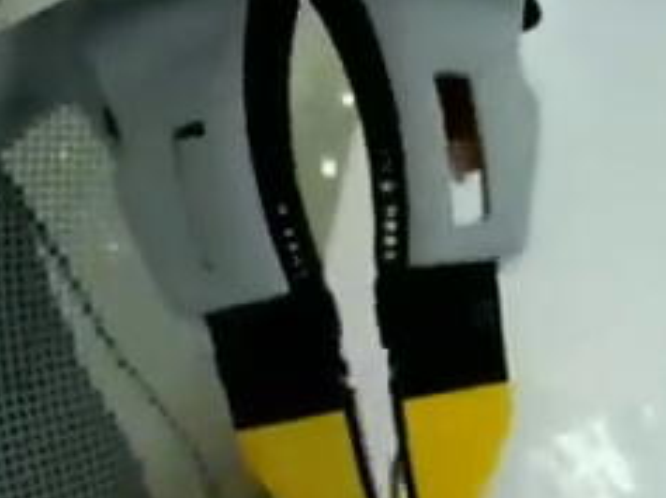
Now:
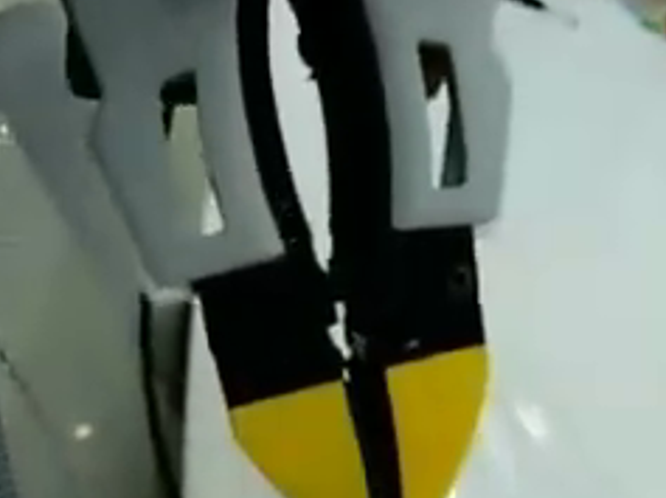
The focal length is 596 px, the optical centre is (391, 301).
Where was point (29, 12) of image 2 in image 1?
out of view
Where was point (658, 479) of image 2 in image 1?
out of view
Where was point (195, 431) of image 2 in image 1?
hidden
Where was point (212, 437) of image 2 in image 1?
hidden
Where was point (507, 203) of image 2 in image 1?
out of view
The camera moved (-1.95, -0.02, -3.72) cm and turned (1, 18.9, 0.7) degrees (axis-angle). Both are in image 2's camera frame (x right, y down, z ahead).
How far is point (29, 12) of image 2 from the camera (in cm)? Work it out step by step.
Match in image 1: out of view, so can't triangulate
Estimated depth ≈ 17.6 cm
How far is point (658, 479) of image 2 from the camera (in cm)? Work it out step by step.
Match in image 1: out of view, so can't triangulate
Estimated depth ≈ 29.9 cm
